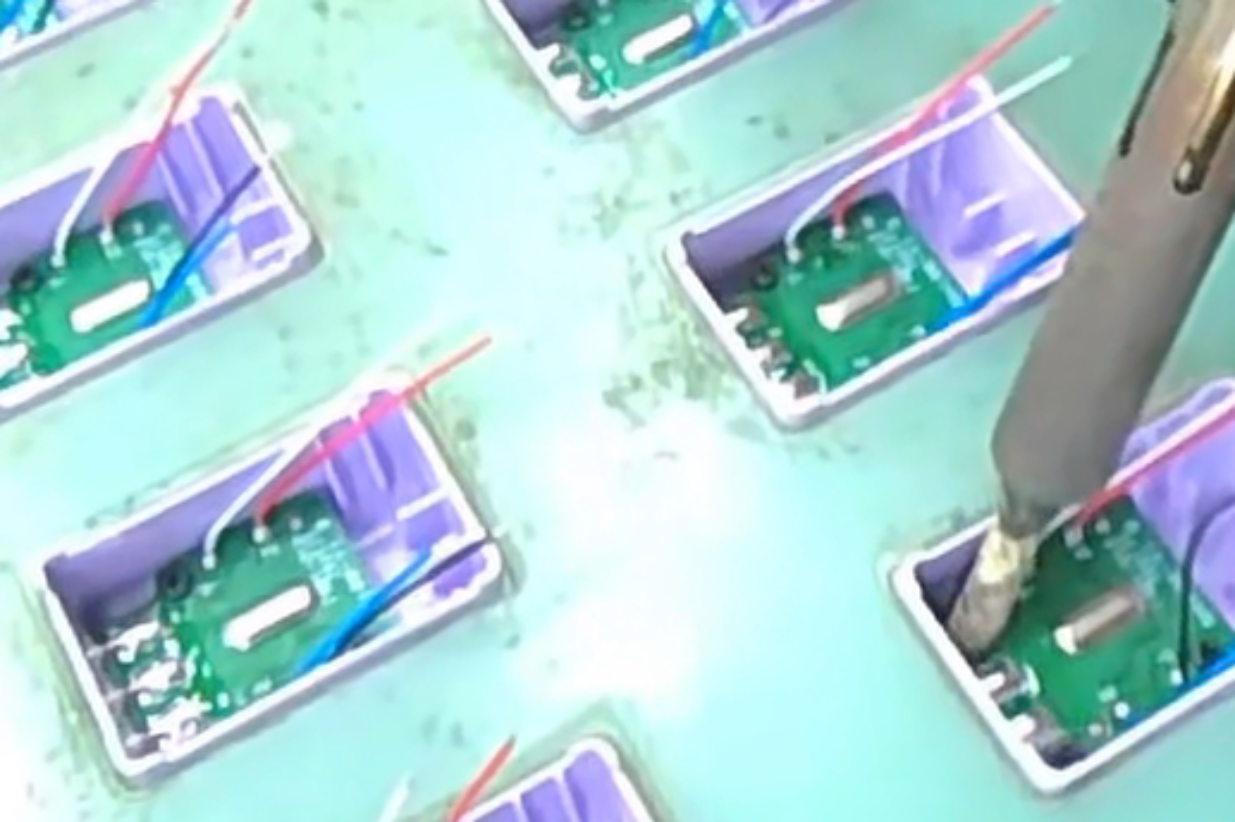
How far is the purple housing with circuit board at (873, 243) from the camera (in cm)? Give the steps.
Endpoints: (667, 262), (1072, 61)
Physical size ≈ 3.8 cm
Size in pixels = √((1072 - 667)² + (262 - 61)²) = 452 px
Focal length ≈ 1760 px
Distance from the camera = focal length · physical size / size in pixels = 1760 · 3.8 / 452 = 14.8 cm
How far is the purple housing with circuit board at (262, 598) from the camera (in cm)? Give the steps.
Endpoints: (72, 681), (462, 482)
Physical size ≈ 3.4 cm
Size in pixels = √((462 - 72)² + (681 - 482)²) = 438 px
Distance from the camera = focal length · physical size / size in pixels = 1760 · 3.4 / 438 = 13.7 cm
